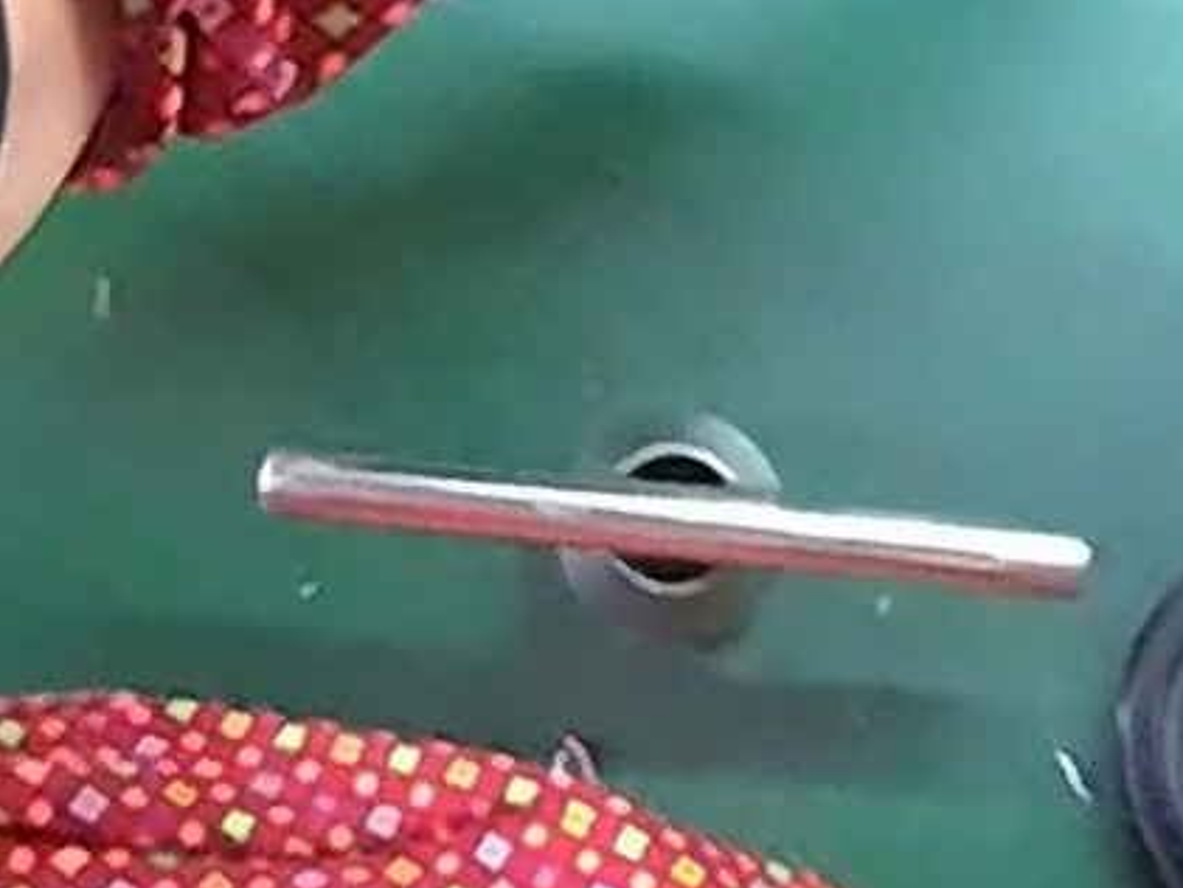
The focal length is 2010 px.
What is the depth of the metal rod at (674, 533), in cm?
49.2
